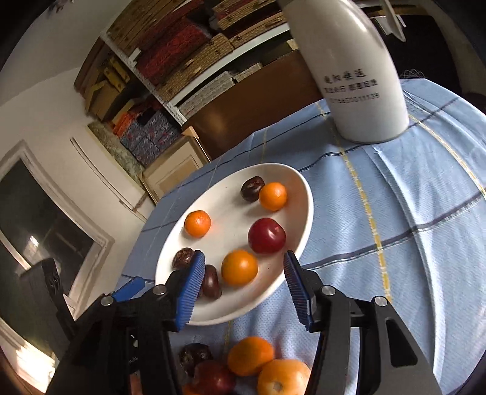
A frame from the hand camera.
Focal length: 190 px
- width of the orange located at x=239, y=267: 1.5 inches
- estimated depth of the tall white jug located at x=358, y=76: 6.2 inches
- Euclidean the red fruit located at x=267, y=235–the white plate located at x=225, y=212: 5.7 inches
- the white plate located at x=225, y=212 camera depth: 12.5 inches
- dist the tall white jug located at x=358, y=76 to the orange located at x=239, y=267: 10.5 inches
